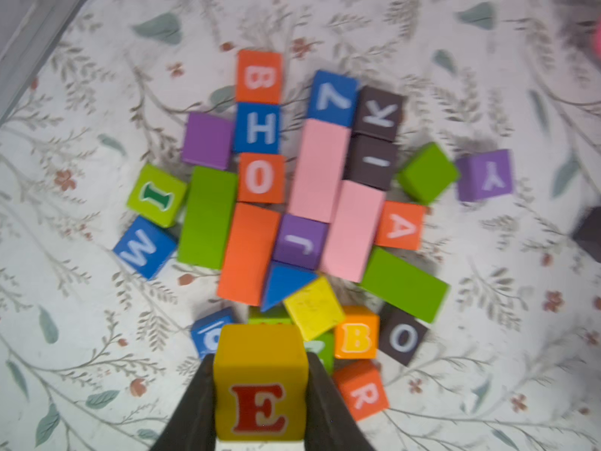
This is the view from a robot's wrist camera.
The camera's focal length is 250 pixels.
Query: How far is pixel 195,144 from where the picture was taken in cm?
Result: The depth is 15.1 centimeters.
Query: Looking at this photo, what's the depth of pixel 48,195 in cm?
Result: It's about 14.8 centimeters away.
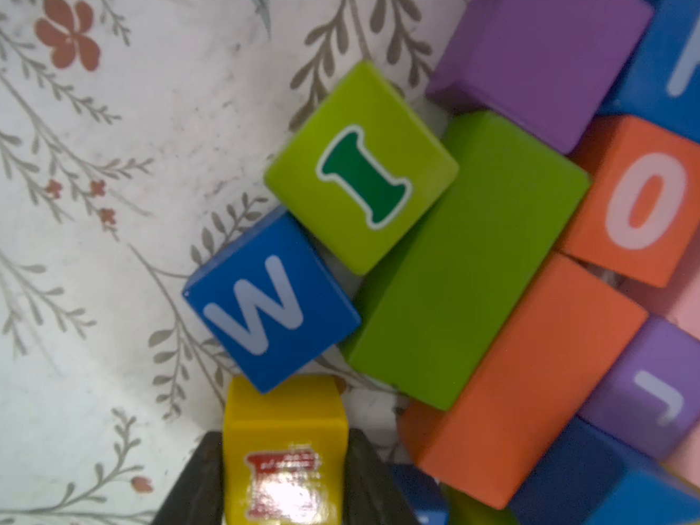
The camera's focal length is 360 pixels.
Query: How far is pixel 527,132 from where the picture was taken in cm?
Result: The depth is 8.0 centimeters.
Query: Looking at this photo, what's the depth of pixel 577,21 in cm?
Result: It's about 7.6 centimeters away.
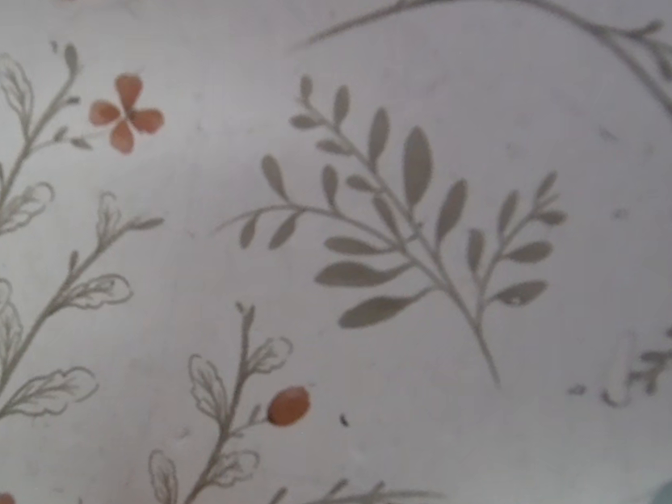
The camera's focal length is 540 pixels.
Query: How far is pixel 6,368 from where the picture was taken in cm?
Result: The depth is 8.7 centimeters.
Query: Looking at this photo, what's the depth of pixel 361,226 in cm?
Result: It's about 10.0 centimeters away.
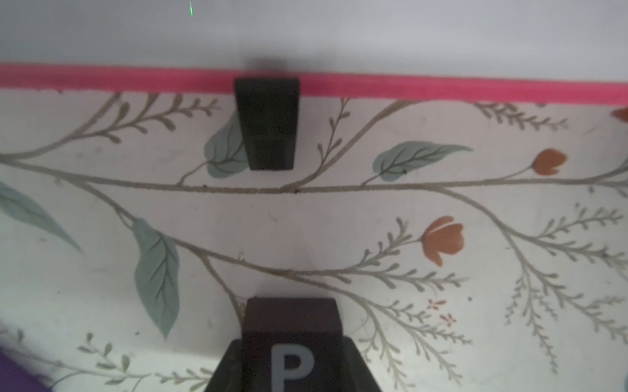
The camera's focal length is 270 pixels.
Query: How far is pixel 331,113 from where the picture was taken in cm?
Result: The depth is 8.9 centimeters.
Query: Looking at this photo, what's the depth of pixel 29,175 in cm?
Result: It's about 8.3 centimeters away.
